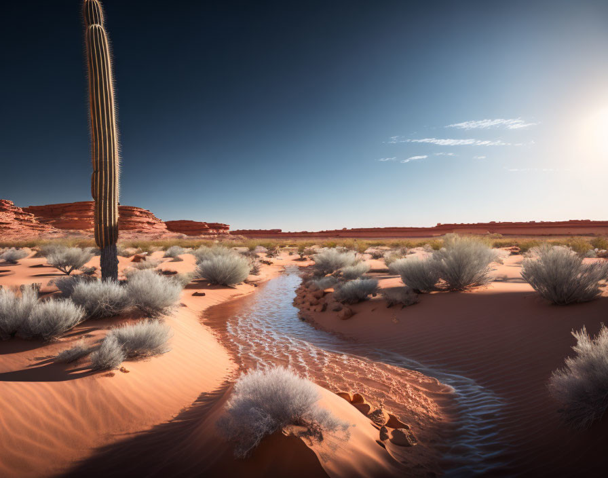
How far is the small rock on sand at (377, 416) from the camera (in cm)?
340.0
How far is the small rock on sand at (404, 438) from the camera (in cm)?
300.8
